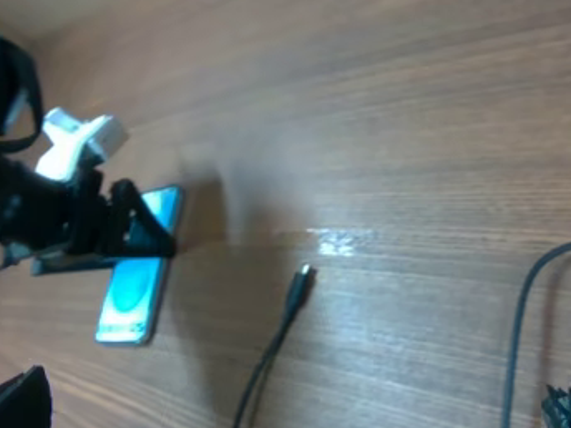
1. Estimate depth: the phone at pixel (130, 299). (Unit: centimeters)
Around 47.2 cm.
2. What's the depth to pixel (143, 229) (centimeters)?
Around 44.6 cm.
3. What's the depth to pixel (397, 287) (centimeters)?
Around 32.5 cm.
4. is pixel (311, 100) behind pixel (497, 166) depth-wise
(Y/N)
Y.
